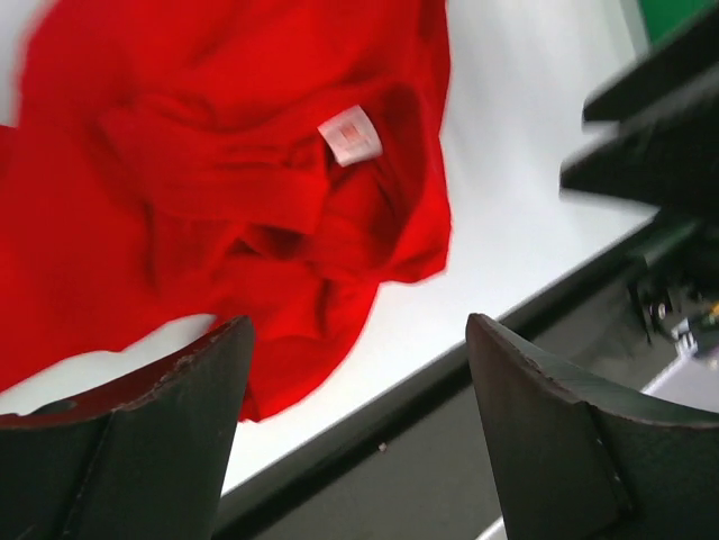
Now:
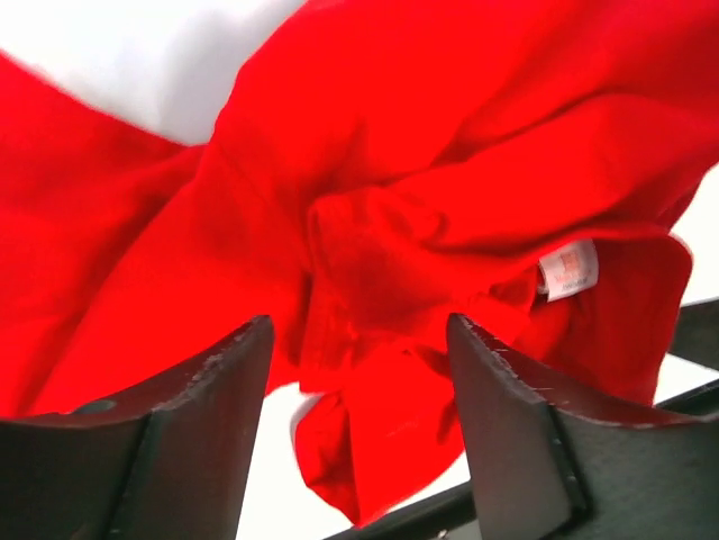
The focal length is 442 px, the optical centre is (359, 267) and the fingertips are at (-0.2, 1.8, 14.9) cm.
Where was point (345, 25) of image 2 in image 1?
out of view
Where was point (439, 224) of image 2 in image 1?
[207, 109]
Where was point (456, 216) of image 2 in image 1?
[216, 99]
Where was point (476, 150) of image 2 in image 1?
[220, 44]
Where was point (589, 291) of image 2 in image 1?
[383, 155]
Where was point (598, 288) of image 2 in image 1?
[384, 147]
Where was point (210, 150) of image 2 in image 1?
[24, 107]
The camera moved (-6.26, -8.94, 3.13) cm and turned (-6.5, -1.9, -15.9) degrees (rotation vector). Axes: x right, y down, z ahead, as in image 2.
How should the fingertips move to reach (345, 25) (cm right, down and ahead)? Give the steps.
In image 1: out of view, so can't triangulate
Estimated depth ≈ 14.8 cm
Right of the camera = (x - centre x) · depth / focal length = (345 - 359) · 14.8 / 442 = -0.5 cm
Down from the camera = (y - centre y) · depth / focal length = (25 - 267) · 14.8 / 442 = -8.1 cm
Offset = (right, down, depth) - fingertips = (-0.5, -8.1, 14.8) - (-0.2, 1.8, 14.9) = (-0.3, -9.9, -0.1) cm
Between the fingers? no
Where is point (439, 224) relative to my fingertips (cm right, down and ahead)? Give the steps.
In image 1: (207, 109)
Lens distortion: small
Without the rotation = (207, 109) rotated by (6.5, 1.9, 15.9) degrees = (273, 16)
Disparity in y = 16 - 224 = -208 px
Pixels from centre = 16 - 267 = -251 px
Depth = (focal length · move down - pixels from centre · move ahead) / disparity = (442 · (-8.94) - (-251) · 3.13) / (-208) = (-3951.48 - (-785.63)) / (-208) = -3165.85 / (-208) = 15.2 cm
Right of the camera = (x - centre x) · depth / focal length = (439 - 359) · 15.2 / 442 = 2.8 cm
Down from the camera = (y - centre y) · depth / focal length = (224 - 267) · 15.2 / 442 = -1.5 cm
Offset = (right, down, depth) - fingertips = (2.8, -1.5, 15.2) - (-0.2, 1.8, 14.9) = (3.0, -3.3, 0.3) cm
Between the fingers? no
